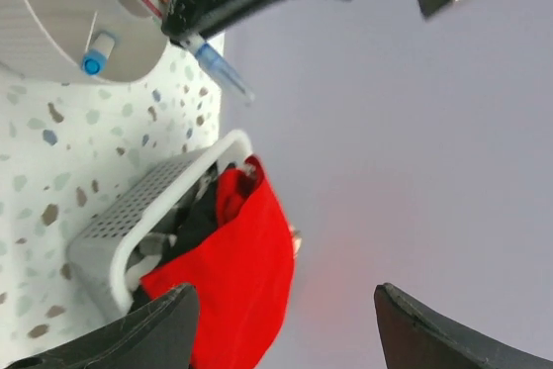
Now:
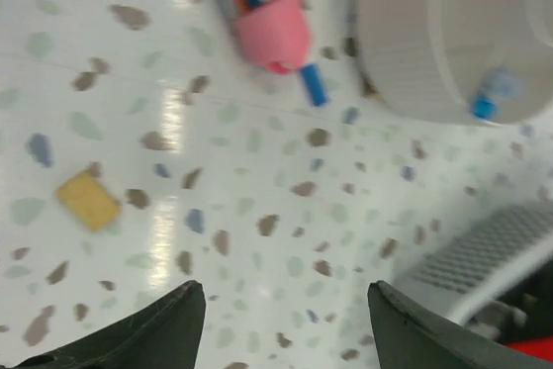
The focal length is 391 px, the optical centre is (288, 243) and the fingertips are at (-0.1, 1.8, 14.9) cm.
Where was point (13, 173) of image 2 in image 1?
out of view
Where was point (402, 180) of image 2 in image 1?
[45, 144]
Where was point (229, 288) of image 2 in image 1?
out of view
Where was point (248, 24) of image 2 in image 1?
out of view
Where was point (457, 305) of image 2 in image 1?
[121, 245]
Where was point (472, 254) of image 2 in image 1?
[132, 204]
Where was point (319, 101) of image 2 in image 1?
out of view
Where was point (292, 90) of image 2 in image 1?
out of view
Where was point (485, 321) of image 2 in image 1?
[150, 253]
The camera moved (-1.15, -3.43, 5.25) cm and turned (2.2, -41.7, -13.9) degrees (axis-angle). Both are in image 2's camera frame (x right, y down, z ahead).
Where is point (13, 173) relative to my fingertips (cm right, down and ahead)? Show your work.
Match in image 1: out of view, so can't triangulate
Estimated depth ≈ 22.4 cm
Right of the camera ≈ -16.0 cm
Down from the camera ≈ -4.1 cm
Offset = (right, down, depth) − fingertips = (-16.0, -4.1, 22.4) − (-0.1, 1.8, 14.9) = (-15.9, -5.9, 7.5) cm
Is that point where the fingertips would close? no
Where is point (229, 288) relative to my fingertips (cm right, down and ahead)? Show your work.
Match in image 1: out of view, so can't triangulate
Estimated depth ≈ 30.8 cm
Right of the camera = (x − centre x) × depth / focal length = (229 − 288) × 30.8 / 391 = -4.6 cm
Down from the camera = (y − centre y) × depth / focal length = (288 − 243) × 30.8 / 391 = 3.5 cm
Offset = (right, down, depth) − fingertips = (-4.6, 3.5, 30.8) − (-0.1, 1.8, 14.9) = (-4.5, 1.7, 15.9) cm
Is that point where the fingertips would close? no
